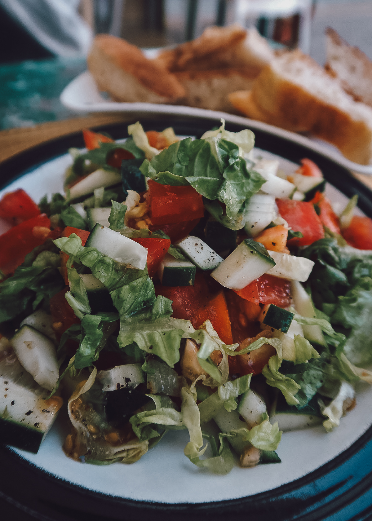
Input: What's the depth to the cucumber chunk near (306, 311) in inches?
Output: 10.0 in.
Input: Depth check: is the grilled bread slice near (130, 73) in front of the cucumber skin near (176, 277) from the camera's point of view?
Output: No.
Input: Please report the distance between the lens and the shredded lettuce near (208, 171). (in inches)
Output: 9.9 in.
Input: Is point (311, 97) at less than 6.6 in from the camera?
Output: No.
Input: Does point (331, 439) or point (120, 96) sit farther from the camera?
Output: Point (120, 96).
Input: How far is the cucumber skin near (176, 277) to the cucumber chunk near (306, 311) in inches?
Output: 2.9 in.
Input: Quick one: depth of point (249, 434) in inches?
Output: 8.7 in.
